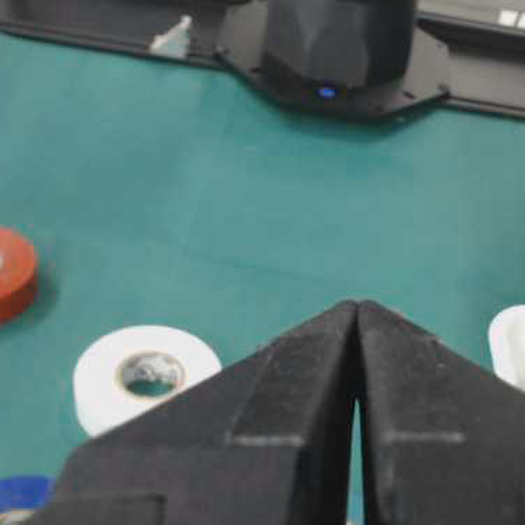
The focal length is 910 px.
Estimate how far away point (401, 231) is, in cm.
62.9
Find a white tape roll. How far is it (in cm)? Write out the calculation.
Location: (140, 366)
Edges: (76, 398), (197, 338)
Size in pixels = √((197 - 76)² + (398 - 338)²) = 135 px
Physical size ≈ 7.1 cm
Depth = focal length × physical size / size in pixels = 910 × 7.1 / 135 = 47.9 cm
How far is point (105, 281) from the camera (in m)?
0.535
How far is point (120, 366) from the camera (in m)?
0.458
